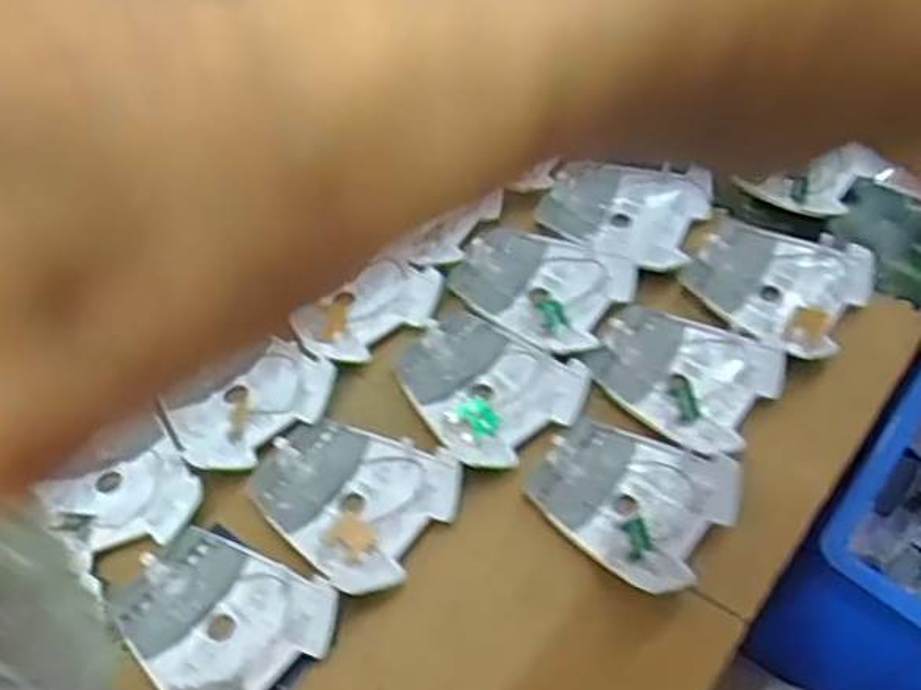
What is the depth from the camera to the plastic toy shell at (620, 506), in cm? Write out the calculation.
Edge pixels: (529, 472), (695, 581)
Real size across the line of sight ~ 11.7 cm
Apparent size = sqrt((695 - 529)**2 + (581 - 472)**2) = 199 px
Focal length ~ 930 px
Depth = focal length * real size / apparent size = 930 * 11.7 / 199 = 54.7 cm
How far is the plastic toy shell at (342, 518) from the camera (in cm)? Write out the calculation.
Edge pixels: (258, 464), (404, 580)
Real size across the line of sight ~ 11.0 cm
Apparent size = sqrt((404 - 258)**2 + (580 - 464)**2) = 186 px
Depth = focal length * real size / apparent size = 930 * 11.0 / 186 = 55.0 cm
